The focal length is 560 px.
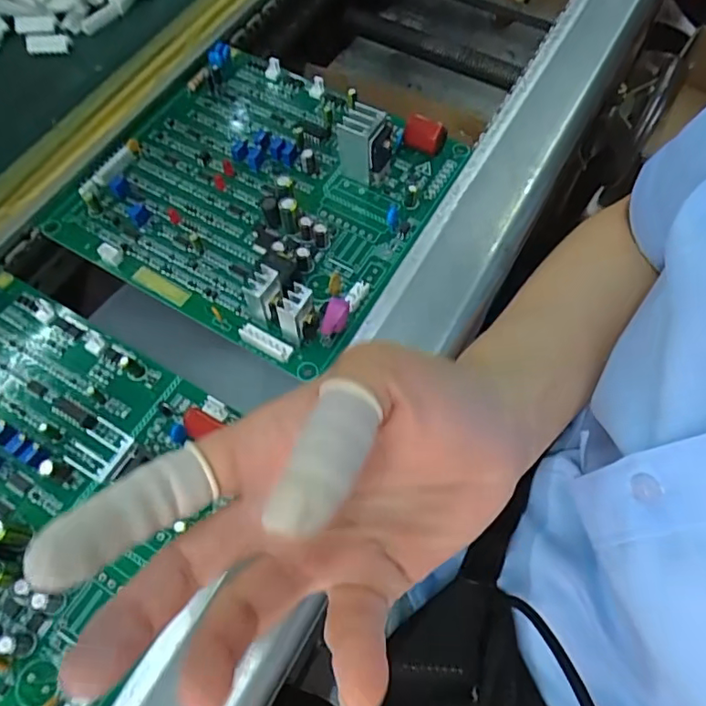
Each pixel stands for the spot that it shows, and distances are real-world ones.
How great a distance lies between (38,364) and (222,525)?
0.513ft

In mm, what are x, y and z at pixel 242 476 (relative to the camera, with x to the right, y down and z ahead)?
(-35, 38, 173)

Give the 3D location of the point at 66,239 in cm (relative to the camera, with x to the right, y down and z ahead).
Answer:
(-15.9, -6.3, 30.8)

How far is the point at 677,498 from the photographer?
0.613 feet

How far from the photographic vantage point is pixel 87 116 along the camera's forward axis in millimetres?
331

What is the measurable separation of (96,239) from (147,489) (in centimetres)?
19.6

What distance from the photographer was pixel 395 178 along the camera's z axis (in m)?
0.325

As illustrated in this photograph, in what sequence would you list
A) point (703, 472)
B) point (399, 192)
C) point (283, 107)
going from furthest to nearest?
point (283, 107) → point (399, 192) → point (703, 472)

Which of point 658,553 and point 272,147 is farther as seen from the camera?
point 272,147

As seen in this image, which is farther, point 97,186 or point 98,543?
point 97,186

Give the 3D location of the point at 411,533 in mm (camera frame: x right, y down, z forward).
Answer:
(19, 59, 181)

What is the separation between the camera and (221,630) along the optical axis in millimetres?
150

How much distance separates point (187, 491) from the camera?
0.543 feet

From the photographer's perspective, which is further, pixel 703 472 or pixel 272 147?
pixel 272 147

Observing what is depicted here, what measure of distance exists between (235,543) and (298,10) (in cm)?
42.5

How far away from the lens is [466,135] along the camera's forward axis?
470mm

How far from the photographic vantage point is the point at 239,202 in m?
0.317

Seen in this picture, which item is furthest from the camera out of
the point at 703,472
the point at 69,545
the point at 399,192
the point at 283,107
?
the point at 283,107

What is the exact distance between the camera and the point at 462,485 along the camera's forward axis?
186mm

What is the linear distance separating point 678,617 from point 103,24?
1.509ft

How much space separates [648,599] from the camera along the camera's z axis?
0.196 metres

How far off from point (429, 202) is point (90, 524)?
0.792 feet

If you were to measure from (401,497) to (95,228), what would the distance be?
0.235 m
